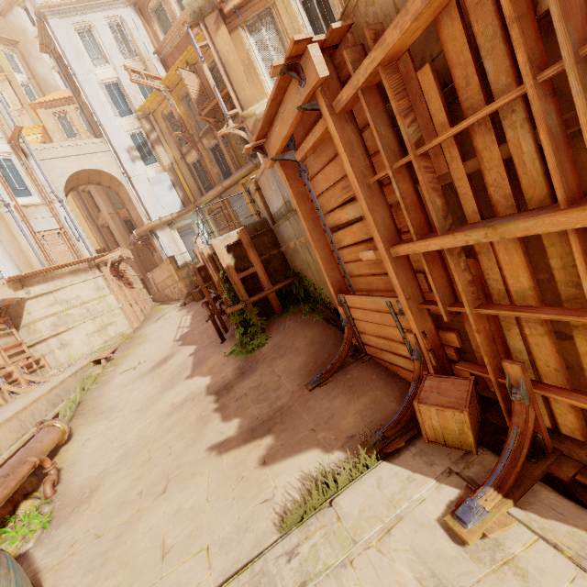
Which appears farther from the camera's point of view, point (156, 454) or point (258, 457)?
point (156, 454)

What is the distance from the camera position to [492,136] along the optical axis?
241cm

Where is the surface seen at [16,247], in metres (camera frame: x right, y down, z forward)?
(-15.90, -2.66, 16.88)

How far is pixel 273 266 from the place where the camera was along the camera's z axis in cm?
886

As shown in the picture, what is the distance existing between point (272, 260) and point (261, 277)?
78 cm

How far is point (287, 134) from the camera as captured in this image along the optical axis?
14.5ft

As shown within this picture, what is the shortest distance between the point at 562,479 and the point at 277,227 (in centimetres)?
736

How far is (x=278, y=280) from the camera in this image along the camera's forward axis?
351 inches

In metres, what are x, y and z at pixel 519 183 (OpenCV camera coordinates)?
(1.93, -0.94, 2.50)

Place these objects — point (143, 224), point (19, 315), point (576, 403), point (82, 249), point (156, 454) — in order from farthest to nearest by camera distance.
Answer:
point (143, 224) → point (82, 249) → point (19, 315) → point (156, 454) → point (576, 403)

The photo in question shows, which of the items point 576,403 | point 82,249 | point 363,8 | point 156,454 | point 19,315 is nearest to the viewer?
point 576,403

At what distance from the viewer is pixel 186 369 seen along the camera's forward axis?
9.38 m

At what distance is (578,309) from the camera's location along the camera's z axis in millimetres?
2381

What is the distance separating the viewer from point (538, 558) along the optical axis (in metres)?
2.48

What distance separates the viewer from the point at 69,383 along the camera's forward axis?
1092 centimetres

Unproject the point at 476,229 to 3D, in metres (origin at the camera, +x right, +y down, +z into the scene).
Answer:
(1.62, -0.57, 2.60)

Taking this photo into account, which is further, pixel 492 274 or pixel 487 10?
pixel 492 274

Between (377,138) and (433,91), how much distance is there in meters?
0.65

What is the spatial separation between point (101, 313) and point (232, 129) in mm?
12760

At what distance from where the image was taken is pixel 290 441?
4629 millimetres

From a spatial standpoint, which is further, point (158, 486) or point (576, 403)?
point (158, 486)

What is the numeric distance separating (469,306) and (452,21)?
8.24 ft

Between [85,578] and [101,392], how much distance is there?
8.05 metres
